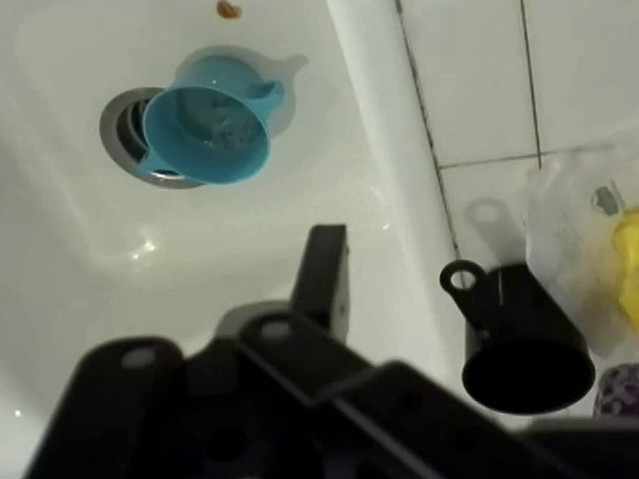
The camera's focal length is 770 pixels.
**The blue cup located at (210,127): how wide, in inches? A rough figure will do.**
4 in wide.

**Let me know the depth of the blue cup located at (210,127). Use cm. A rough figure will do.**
About 61 cm from the camera.

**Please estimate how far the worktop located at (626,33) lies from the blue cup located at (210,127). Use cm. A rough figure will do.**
It's about 36 cm.

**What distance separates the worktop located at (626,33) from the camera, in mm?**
Around 365 mm.

